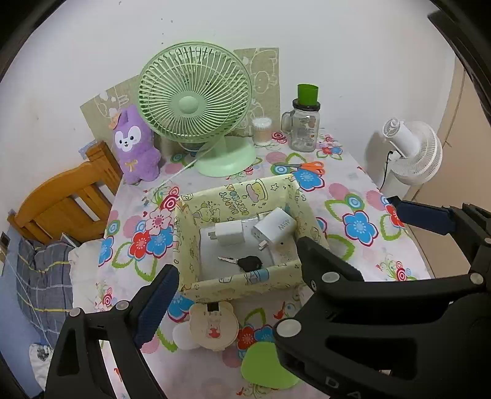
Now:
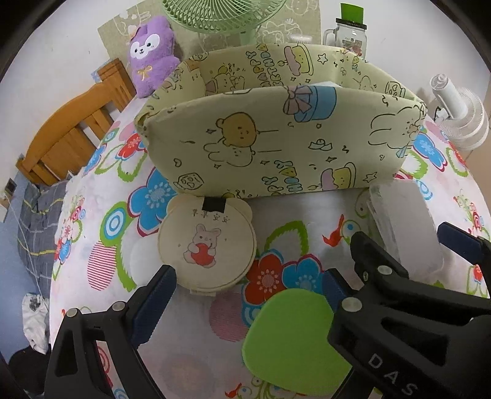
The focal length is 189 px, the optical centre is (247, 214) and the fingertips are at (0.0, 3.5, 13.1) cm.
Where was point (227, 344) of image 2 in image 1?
[233, 369]
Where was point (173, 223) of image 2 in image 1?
[196, 320]
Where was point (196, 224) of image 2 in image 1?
[207, 319]
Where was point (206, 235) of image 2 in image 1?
[213, 323]
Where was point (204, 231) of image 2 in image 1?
[212, 322]
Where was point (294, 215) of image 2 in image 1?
[257, 305]
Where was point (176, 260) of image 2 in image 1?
[202, 338]
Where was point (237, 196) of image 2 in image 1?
[224, 300]
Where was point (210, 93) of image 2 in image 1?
[198, 221]
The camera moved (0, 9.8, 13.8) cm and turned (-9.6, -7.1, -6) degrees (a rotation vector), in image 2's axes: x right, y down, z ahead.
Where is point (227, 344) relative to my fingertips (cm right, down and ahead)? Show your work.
In image 1: (233, 369)
Lens distortion: too large to triangulate
Depth by eye ≈ 11.3 cm
Right of the camera ≈ -1.4 cm
Down from the camera ≈ 9.4 cm
Offset = (right, down, depth) - fingertips = (-1.4, 9.4, 11.3) - (0.0, 3.5, 13.1) = (-1.4, 5.9, -1.8) cm
Between the fingers? no
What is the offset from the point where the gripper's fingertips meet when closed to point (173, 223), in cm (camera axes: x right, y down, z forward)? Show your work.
In image 1: (196, 320)
Lens distortion: too large to triangulate
Depth by eye ≈ 13.8 cm
Right of the camera ≈ -5.7 cm
Down from the camera ≈ 0.7 cm
Offset = (right, down, depth) - fingertips = (-5.7, 0.7, 13.8) - (0.0, 3.5, 13.1) = (-5.7, -2.8, 0.7) cm
Between the fingers? no
